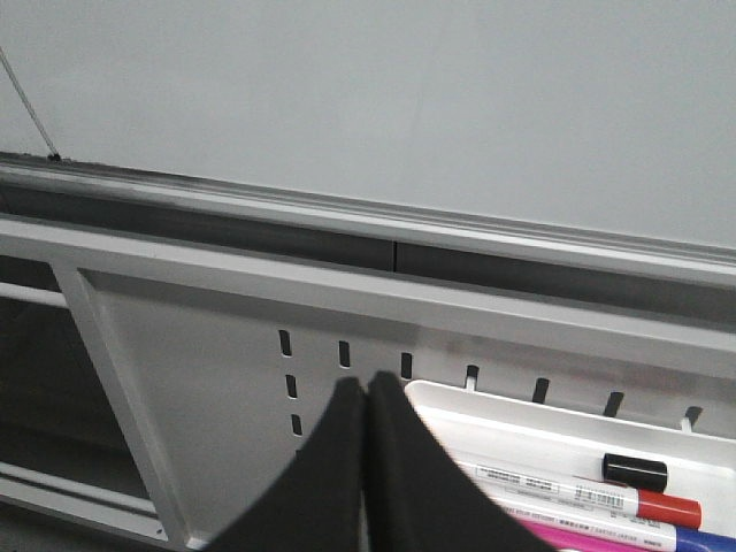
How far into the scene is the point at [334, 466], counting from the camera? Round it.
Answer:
Approximately 8 centimeters
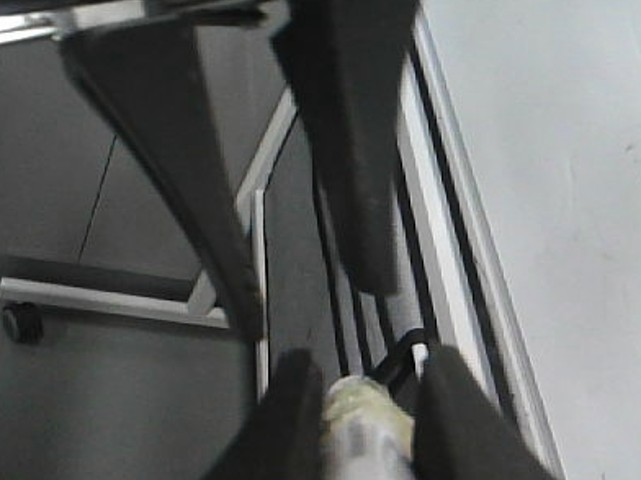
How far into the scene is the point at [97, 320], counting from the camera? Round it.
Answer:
Approximately 128 centimeters
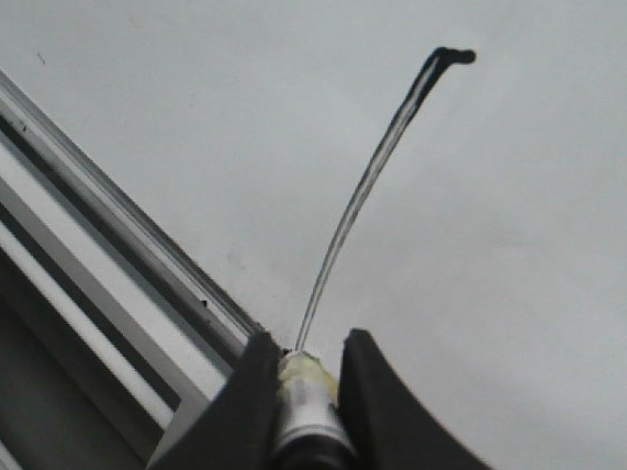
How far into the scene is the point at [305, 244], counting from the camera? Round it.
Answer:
Approximately 20 centimeters
